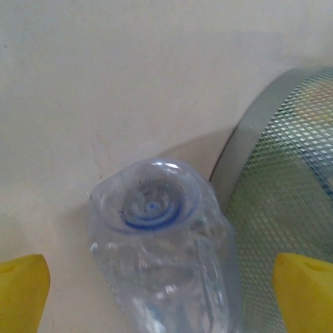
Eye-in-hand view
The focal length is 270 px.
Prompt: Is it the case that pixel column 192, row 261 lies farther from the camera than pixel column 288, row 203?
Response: No.

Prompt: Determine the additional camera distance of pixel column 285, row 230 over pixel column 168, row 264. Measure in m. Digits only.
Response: 0.045

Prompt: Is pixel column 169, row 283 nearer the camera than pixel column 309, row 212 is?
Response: Yes.

